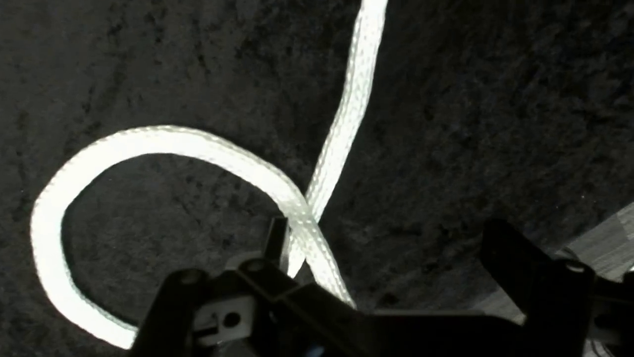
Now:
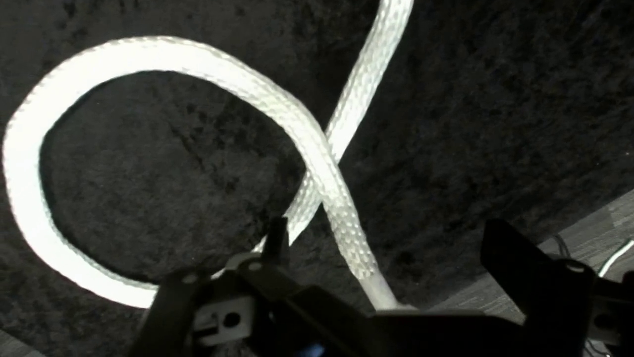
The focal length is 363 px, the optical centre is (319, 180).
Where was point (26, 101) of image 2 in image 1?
[51, 183]
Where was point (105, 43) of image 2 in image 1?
[115, 133]
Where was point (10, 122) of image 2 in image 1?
[37, 200]
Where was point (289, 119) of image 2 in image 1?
[272, 186]
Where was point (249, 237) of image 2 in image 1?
hidden
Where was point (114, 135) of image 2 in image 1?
[124, 205]
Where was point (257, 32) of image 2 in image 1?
[242, 115]
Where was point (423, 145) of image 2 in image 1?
[395, 199]
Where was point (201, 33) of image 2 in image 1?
[195, 118]
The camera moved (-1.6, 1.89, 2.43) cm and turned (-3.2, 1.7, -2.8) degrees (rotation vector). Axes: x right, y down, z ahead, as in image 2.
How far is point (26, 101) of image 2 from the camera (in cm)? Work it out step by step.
Match in image 1: (51, 183)
Lens distortion: small
Without the rotation = (51, 183) rotated by (3.2, -1.7, 2.8) degrees = (34, 149)
Disparity in y = 149 − 101 = 48 px
Pixels from centre = 149 − 180 = -31 px
Depth = (focal length × move down − pixels from centre × move ahead) ÷ disparity = (363 × 1.89 − (-31) × 2.43) ÷ 48 = (686.07 − (-75.33)) ÷ 48 = 761.4 ÷ 48 = 15.9 cm
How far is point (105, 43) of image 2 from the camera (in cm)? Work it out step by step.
Match in image 1: (115, 133)
Lens distortion: small
Without the rotation = (115, 133) rotated by (3.2, -1.7, 2.8) degrees = (102, 101)
Disparity in y = 101 − 43 = 58 px
Pixels from centre = 101 − 180 = -79 px
Depth = (focal length × move down − pixels from centre × move ahead) ÷ disparity = (363 × 1.89 − (-79) × 2.43) ÷ 58 = (686.07 − (-191.97)) ÷ 58 = 878.04 ÷ 58 = 15.1 cm
